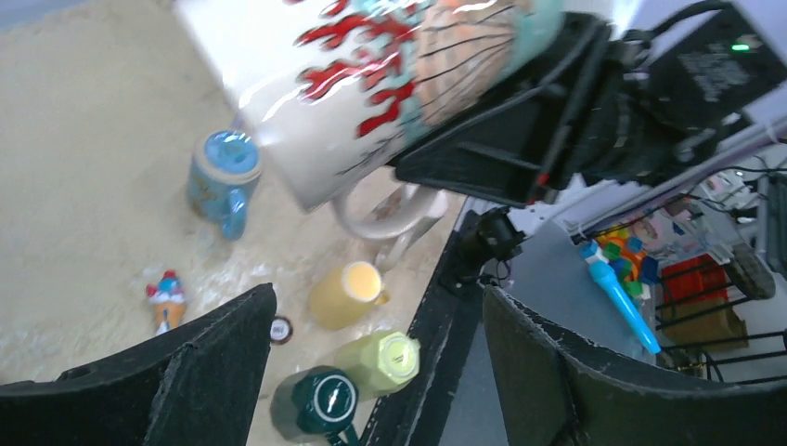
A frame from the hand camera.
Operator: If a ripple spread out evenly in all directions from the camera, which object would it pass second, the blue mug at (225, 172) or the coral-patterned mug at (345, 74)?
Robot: the blue mug
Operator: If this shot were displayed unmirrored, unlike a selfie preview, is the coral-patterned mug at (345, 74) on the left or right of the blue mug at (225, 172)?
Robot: right
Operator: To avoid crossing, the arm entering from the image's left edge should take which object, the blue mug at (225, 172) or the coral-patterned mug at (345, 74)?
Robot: the blue mug
